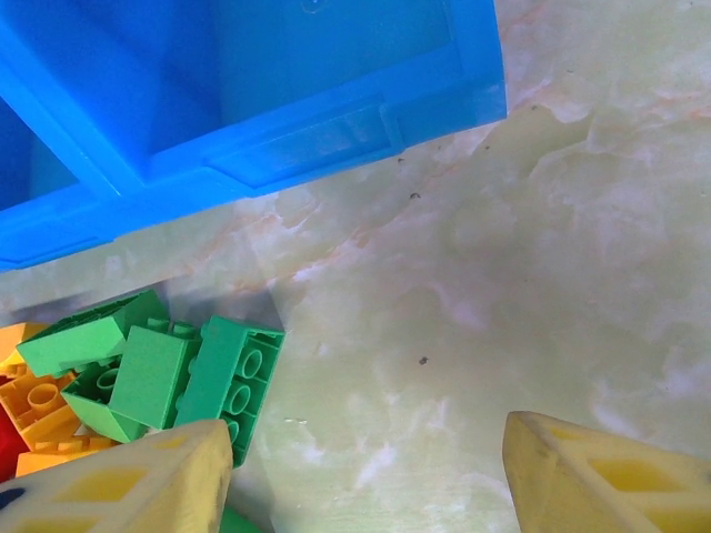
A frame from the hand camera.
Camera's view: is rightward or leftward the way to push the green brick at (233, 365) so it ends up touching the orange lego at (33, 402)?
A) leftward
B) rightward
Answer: A
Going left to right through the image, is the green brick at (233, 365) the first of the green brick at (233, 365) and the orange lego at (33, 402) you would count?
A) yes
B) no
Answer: B
